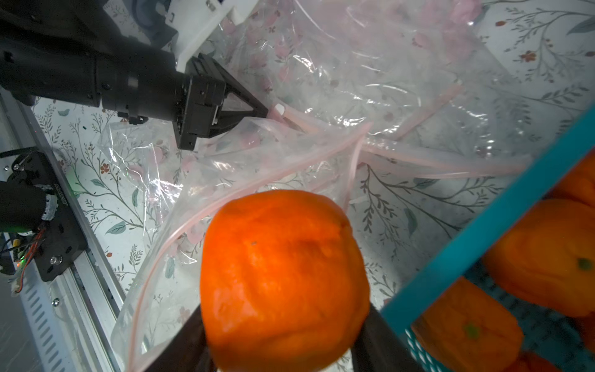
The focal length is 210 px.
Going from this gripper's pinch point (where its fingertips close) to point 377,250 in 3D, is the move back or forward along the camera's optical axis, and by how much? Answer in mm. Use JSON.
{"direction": "forward", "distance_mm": 120}

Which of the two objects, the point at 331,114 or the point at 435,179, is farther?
the point at 331,114

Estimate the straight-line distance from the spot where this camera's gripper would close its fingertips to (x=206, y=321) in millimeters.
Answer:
40

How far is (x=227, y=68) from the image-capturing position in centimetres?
30.8

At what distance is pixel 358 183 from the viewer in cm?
23.3

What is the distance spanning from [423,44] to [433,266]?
0.848 feet

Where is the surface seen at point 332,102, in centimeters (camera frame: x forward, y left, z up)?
(26.1, -5.5, 9.4)

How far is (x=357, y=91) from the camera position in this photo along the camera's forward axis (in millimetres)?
257

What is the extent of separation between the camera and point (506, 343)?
5.44 inches

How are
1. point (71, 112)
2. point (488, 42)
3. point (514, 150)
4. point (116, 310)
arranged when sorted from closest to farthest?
1. point (514, 150)
2. point (488, 42)
3. point (116, 310)
4. point (71, 112)

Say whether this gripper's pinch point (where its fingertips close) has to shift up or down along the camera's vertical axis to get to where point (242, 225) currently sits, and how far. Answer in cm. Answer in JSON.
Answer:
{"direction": "up", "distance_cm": 3.6}

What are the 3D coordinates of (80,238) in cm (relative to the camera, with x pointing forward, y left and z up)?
(28.7, 28.7, -7.2)

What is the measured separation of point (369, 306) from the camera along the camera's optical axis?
0.077 m

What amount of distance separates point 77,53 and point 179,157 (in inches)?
6.05

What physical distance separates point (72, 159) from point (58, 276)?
0.163 metres

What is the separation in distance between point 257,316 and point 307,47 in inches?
12.22

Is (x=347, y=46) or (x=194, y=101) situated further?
(x=347, y=46)

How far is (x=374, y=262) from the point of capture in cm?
21.3

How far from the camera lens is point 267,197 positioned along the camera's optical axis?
3.27 inches

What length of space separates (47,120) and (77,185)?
151 millimetres

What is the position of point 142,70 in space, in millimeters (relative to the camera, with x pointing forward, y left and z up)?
(164, 115, 82)

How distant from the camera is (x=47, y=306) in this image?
10.96 inches

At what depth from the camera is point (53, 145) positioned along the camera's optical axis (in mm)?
346

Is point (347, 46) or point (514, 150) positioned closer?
point (514, 150)

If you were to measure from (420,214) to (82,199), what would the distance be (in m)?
0.451

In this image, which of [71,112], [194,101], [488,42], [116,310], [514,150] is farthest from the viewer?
[71,112]

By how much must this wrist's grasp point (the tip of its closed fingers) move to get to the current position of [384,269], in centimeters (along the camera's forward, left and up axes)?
(11.5, -9.6, -3.1)
